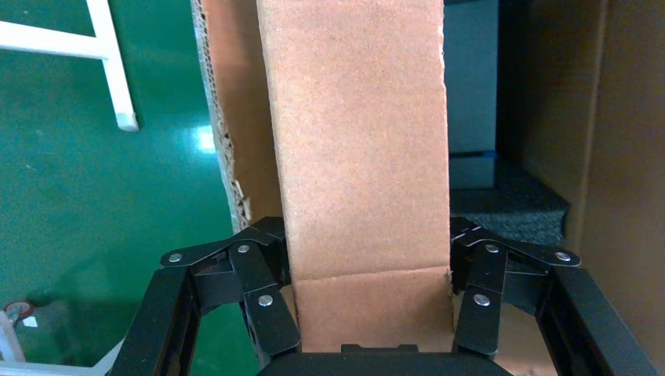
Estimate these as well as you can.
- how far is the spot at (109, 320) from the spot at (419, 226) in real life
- 77.9 inches
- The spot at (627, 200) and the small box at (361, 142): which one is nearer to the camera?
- The small box at (361, 142)
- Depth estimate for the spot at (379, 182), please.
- 4.5 inches
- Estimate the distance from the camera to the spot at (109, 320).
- 64.3 inches
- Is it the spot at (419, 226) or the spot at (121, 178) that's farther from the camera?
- The spot at (121, 178)
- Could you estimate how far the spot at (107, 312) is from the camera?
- 63.5 inches
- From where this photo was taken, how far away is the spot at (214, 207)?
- 51.6 inches
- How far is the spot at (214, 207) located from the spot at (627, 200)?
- 49.0 inches
